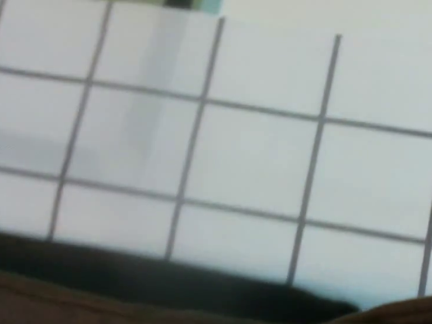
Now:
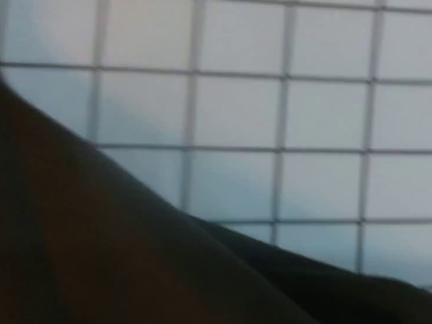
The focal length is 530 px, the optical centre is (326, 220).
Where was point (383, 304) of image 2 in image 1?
out of view
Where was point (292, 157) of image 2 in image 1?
out of view
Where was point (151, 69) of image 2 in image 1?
out of view
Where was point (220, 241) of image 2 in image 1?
out of view
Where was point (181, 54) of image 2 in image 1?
out of view
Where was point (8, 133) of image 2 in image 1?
out of view
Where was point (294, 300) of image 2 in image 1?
out of view
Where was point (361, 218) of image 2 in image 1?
out of view
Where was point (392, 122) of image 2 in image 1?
out of view
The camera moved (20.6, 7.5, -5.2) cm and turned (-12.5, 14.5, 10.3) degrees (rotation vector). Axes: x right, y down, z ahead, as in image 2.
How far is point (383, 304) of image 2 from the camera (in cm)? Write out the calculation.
Same point in image 1: out of view, so can't triangulate
Depth by eye ≈ 28.2 cm
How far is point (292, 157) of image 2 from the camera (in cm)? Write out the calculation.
Same point in image 1: out of view, so can't triangulate
Depth by eye ≈ 27.2 cm
